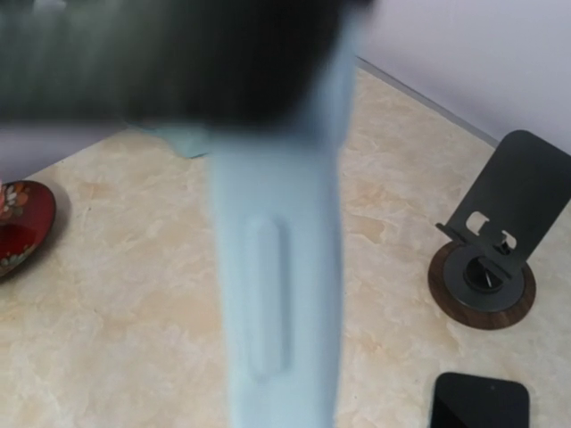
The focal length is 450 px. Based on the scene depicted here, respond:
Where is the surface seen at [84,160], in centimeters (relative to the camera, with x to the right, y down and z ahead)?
(-25.1, -6.8, 55.1)

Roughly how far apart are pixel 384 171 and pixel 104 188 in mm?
317

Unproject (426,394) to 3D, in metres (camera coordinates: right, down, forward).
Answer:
(0.107, 0.132, 0.312)

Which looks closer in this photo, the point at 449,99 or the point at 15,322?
the point at 15,322

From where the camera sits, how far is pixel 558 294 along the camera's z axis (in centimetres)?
35.2

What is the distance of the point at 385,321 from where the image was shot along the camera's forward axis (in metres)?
0.358

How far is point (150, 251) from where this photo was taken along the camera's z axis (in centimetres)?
43.6

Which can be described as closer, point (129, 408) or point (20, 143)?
point (129, 408)

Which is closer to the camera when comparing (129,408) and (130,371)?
(129,408)

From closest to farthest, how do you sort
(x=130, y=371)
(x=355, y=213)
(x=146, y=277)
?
(x=130, y=371)
(x=146, y=277)
(x=355, y=213)

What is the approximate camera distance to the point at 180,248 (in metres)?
0.434

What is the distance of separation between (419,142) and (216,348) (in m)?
0.321

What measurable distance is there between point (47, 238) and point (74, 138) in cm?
18.1

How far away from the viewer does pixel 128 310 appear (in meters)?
0.390

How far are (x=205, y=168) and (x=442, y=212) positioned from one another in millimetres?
261

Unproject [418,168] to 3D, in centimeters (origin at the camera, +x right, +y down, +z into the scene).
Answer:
(14.8, -5.0, 47.7)

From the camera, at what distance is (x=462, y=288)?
1.179 feet

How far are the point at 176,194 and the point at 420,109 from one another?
12.41 inches

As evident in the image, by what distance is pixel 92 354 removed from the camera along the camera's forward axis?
362mm

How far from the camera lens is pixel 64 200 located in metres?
0.504

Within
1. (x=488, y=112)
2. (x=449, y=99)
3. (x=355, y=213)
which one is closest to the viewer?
(x=355, y=213)

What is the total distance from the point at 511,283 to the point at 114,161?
458 millimetres

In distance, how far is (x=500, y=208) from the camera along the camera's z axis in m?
0.313
